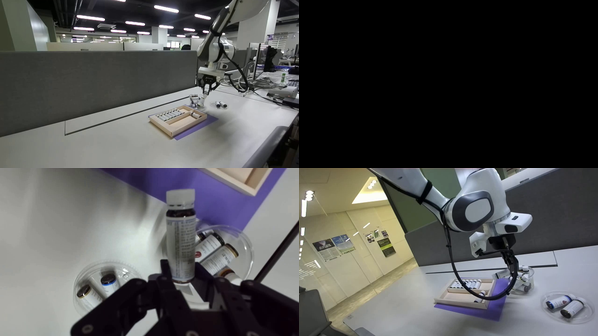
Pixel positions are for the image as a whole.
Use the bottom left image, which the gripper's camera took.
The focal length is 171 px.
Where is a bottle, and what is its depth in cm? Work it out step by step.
Position in the image: (181, 237)
Edges: (180, 283), (181, 189)
Apparent span = √((181 - 180)² + (283 - 189)²) = 94 px
Physical span ≈ 8.1 cm
Distance = focal length × physical span / apparent span = 171 × 8.1 / 94 = 14.7 cm
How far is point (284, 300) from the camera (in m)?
0.103
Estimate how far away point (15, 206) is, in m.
0.222
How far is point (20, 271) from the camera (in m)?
0.257
